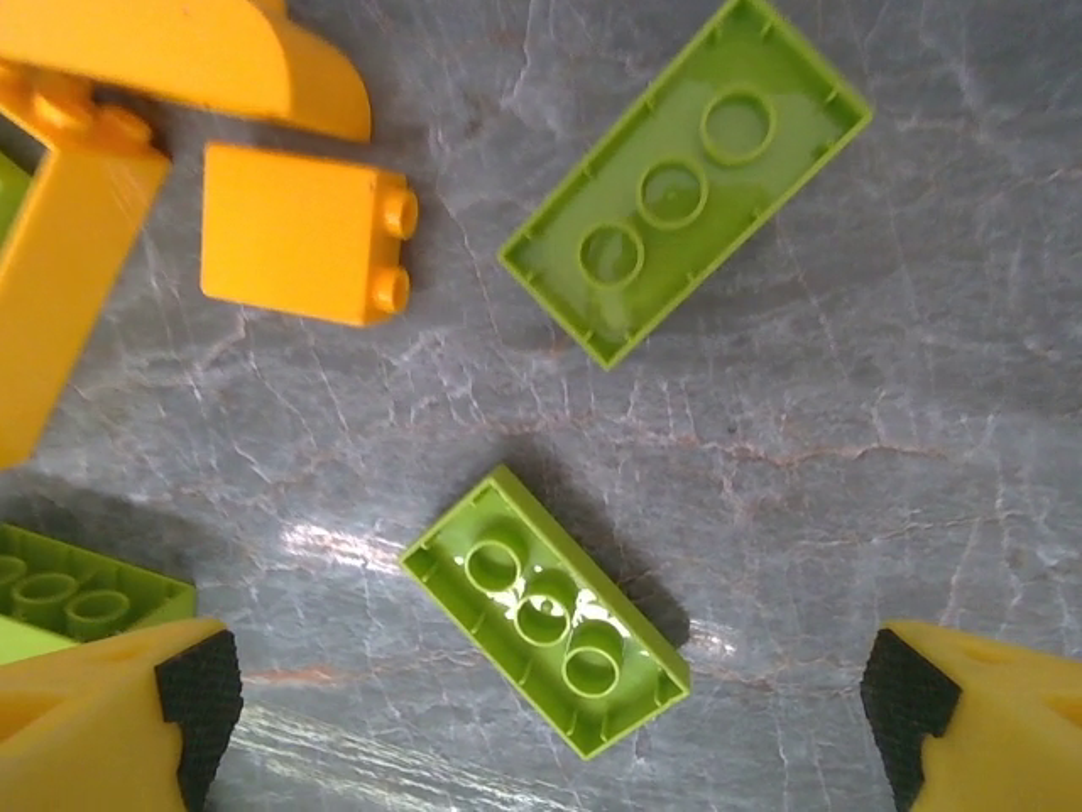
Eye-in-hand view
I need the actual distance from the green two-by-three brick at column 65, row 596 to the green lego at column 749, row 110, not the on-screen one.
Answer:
19.5 centimetres
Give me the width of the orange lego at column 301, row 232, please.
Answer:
4.1 centimetres
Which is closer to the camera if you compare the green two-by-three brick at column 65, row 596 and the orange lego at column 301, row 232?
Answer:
the orange lego
